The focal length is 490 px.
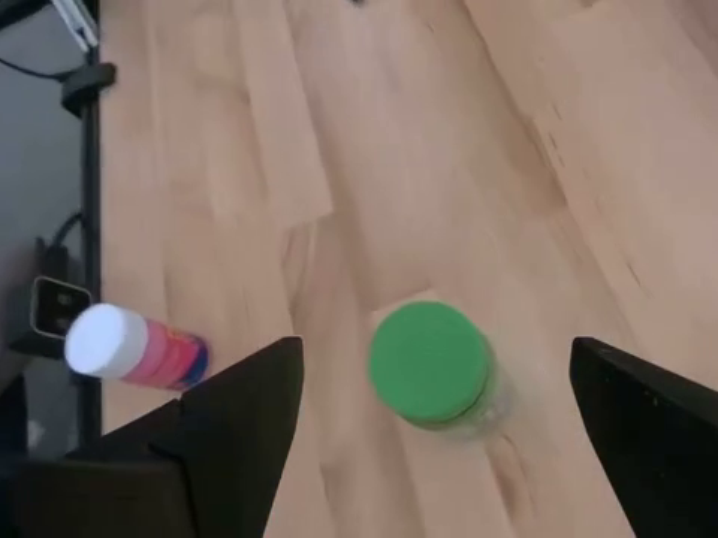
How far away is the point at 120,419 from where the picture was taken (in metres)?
0.335

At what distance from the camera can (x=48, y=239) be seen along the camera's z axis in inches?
16.67

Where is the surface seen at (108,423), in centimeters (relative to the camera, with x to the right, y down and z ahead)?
(-16.7, 10.4, 33.7)

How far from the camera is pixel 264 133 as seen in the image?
0.387 metres

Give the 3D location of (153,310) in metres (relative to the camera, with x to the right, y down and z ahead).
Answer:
(-0.146, 0.030, 0.359)

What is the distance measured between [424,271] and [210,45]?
1.019 ft

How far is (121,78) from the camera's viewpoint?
1.571ft

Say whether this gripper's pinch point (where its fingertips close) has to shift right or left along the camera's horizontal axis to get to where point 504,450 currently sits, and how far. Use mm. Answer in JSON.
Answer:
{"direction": "right", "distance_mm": 55}

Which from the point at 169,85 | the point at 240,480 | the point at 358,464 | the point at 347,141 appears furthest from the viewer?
the point at 169,85

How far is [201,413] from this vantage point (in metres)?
0.071

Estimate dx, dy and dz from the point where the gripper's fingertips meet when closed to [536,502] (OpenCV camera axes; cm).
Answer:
(6.7, 9.4, 12.0)

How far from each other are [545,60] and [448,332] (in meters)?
0.239

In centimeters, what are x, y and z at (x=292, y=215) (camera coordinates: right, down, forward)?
(-4.6, -3.7, 34.7)

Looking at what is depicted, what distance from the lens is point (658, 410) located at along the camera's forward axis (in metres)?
0.073

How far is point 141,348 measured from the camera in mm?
271

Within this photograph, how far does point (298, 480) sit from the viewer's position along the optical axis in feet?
0.900

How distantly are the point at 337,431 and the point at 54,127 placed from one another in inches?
16.24

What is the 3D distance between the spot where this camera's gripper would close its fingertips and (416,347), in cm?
7.1

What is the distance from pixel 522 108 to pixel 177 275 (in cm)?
26.9

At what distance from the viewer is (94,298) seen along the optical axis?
381 mm

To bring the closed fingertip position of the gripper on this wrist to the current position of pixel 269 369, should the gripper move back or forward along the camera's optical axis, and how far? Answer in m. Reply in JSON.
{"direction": "back", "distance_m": 0.020}

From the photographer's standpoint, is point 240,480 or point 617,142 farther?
point 617,142

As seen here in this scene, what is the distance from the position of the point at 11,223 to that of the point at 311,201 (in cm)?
29.1

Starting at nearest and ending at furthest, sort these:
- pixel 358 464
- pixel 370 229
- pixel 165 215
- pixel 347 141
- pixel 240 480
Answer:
pixel 240 480
pixel 358 464
pixel 370 229
pixel 347 141
pixel 165 215

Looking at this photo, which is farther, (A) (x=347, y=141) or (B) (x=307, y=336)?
(A) (x=347, y=141)

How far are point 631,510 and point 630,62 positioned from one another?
0.305m

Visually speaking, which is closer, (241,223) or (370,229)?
(370,229)
